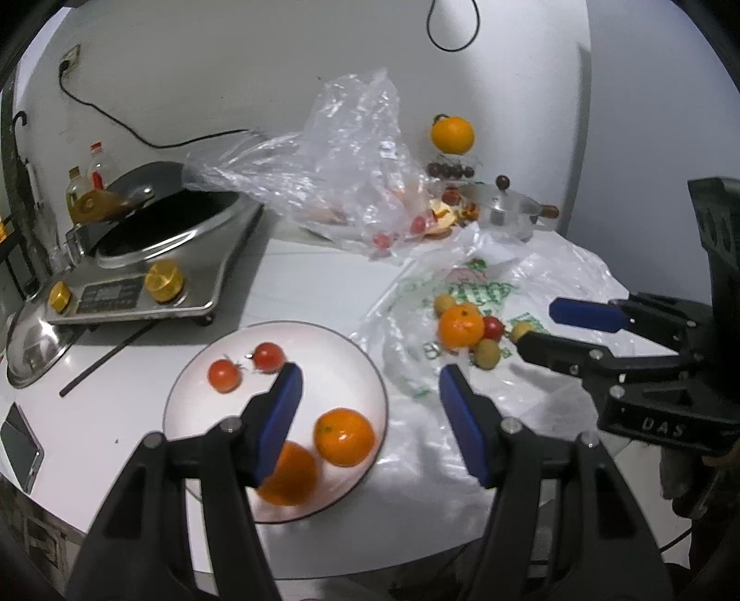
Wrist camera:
closer: pixel (221, 388) or pixel (362, 100): Pixel (221, 388).
shallower of pixel (592, 245) and pixel (290, 153): Pixel (290, 153).
pixel (290, 153) distance from pixel (221, 388): 15.8 inches.
pixel (179, 428) camera distance: 6.6 inches.
excess range of pixel (482, 507) relative to pixel (206, 469): 3.5 inches.
dist pixel (206, 469) to pixel (362, 100): 16.7 inches.
